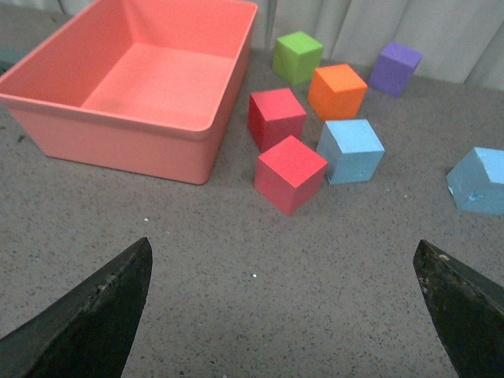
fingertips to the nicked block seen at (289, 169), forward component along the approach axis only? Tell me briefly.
237 mm.
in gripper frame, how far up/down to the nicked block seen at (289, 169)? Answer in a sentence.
Move 85 mm down.
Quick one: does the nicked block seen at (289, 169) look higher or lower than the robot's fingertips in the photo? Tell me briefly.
In the photo, the nicked block seen at (289, 169) appears higher than the robot's fingertips.
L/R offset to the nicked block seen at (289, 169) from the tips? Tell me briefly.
Just about 32 mm to the right.
